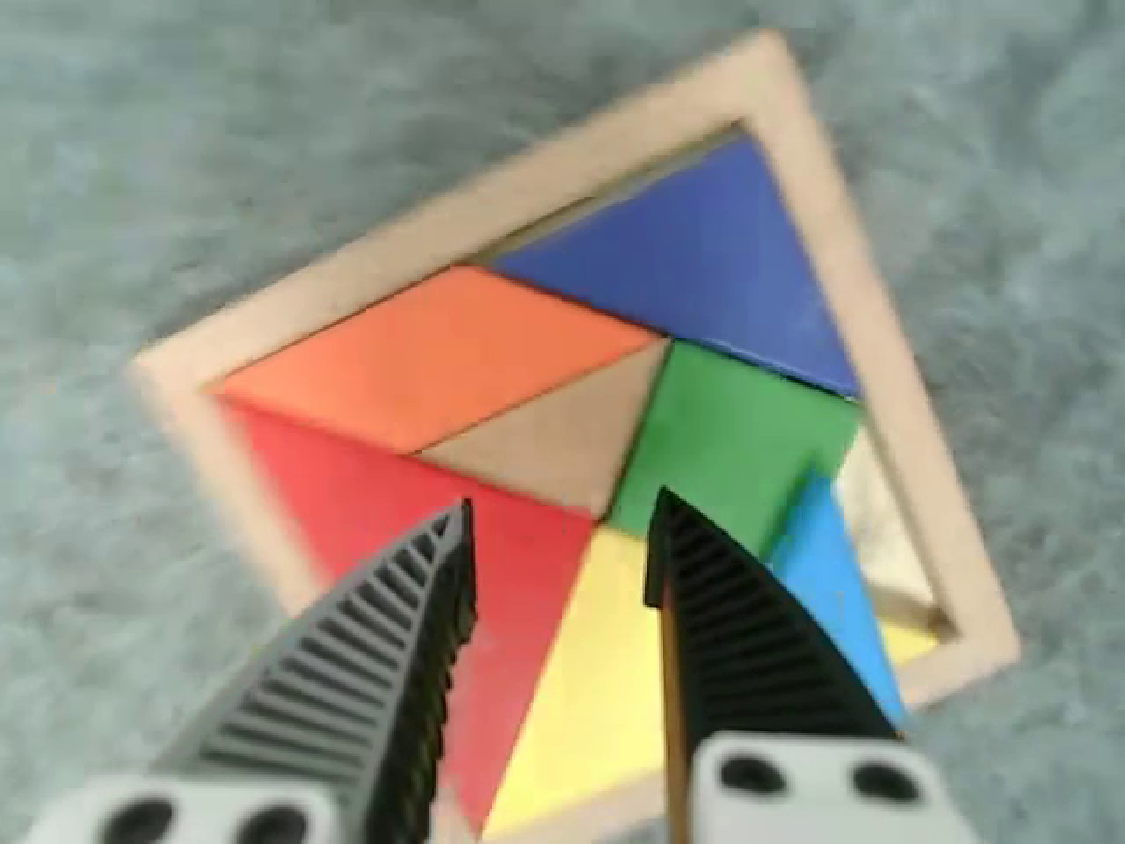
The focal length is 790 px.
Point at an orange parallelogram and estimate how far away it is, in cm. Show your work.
Location: (442, 352)
Opposite edges: (403, 292), (465, 428)
Size in the image = √((465 - 403)² + (428 - 292)²) = 149 px
Actual size ≈ 2.6 cm
Depth = focal length × actual size / size in the image = 790 × 2.6 / 149 = 13.8 cm
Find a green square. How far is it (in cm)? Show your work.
Location: (730, 442)
Opposite edges: (639, 430), (797, 489)
Size in the image = √((797 - 639)² + (489 - 430)²) = 169 px
Actual size ≈ 3.1 cm
Depth = focal length × actual size / size in the image = 790 × 3.1 / 169 = 14.5 cm
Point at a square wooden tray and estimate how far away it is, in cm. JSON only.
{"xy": [580, 145], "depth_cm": 13.1}
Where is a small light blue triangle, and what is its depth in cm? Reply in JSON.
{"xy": [827, 563], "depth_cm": 14.1}
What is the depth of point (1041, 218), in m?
0.140
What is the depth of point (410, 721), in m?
0.088
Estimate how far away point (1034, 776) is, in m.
0.164
